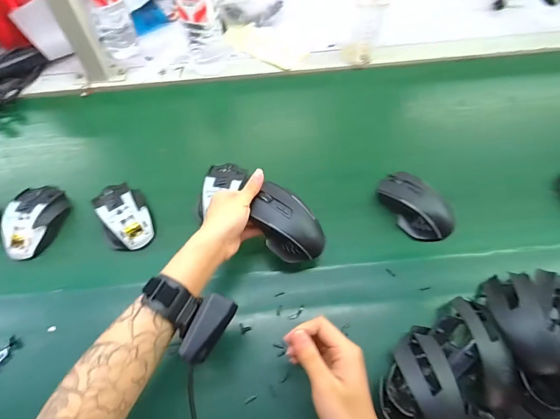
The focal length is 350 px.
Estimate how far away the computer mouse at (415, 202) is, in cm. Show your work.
Edge pixels: (390, 173), (442, 240)
Real size ≈ 12.2 cm
Size in the image = √((442 - 390)² + (240 - 173)²) = 85 px
Depth = focal length × real size / size in the image = 350 × 12.2 / 85 = 50.2 cm
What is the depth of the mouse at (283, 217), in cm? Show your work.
Edge pixels: (256, 196), (317, 257)
Real size ≈ 11.1 cm
Size in the image = √((317 - 256)² + (257 - 196)²) = 86 px
Depth = focal length × real size / size in the image = 350 × 11.1 / 86 = 45.2 cm
